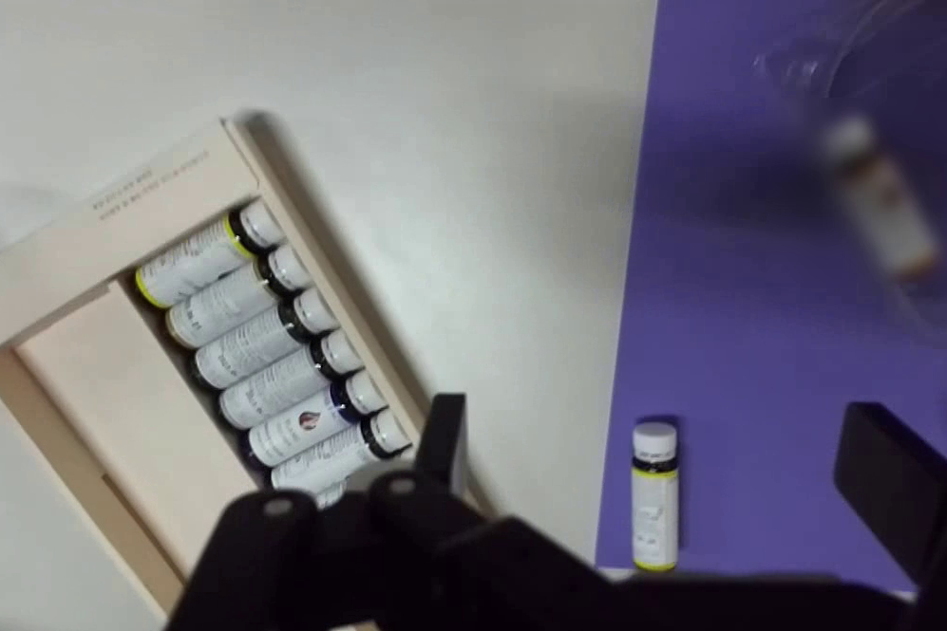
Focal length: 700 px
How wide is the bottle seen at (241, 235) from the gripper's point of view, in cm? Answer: 2.3 centimetres
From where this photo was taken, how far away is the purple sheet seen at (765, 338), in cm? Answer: 35.9 centimetres
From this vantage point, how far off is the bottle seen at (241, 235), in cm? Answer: 33.2 centimetres
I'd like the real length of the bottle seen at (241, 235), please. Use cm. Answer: 7.4 centimetres
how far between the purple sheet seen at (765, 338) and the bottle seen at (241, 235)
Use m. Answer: 0.265 metres
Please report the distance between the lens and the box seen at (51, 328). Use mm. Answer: 362 millimetres
